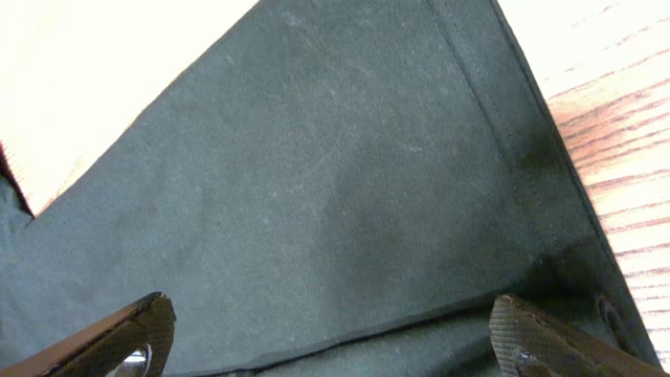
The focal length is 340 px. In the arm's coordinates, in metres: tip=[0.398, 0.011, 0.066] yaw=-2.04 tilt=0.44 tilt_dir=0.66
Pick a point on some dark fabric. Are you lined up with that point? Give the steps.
Dark fabric: at (333, 193)
Going straight down, the gripper lands at: (394, 225)
Error right in the picture ≈ -0.032 m
Error up in the picture ≈ 0.012 m
Picture right, in the arm's axes = (cos(yaw), sin(yaw)) = (cos(-2.04), sin(-2.04)) = (-0.452, -0.892)
Picture up, in the arm's axes = (-sin(yaw), cos(yaw)) = (0.892, -0.452)
Move = error right · picture right + error up · picture up = -0.032 · (-0.452, -0.892) + 0.012 · (0.892, -0.452) = (0.025, 0.023) m
Target = tip + move = (0.398, 0.011) + (0.025, 0.023) = (0.423, 0.034) m
Distance to move = √(0.025² + 0.023²) = 0.034 m
Lined up (within 0.02 m)? 0.034 ≥ 0.02, so no
